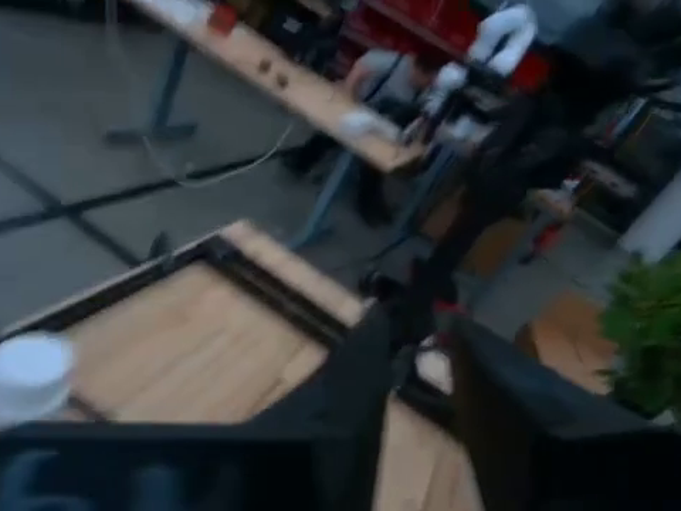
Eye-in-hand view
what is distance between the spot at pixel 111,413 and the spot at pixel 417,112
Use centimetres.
225.4 cm
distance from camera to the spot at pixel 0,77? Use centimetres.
268.2 cm
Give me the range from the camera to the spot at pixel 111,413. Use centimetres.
55.6 cm
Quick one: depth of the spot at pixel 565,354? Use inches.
93.0 in
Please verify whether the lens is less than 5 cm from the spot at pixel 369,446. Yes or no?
no
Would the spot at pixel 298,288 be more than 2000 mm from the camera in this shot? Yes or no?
no
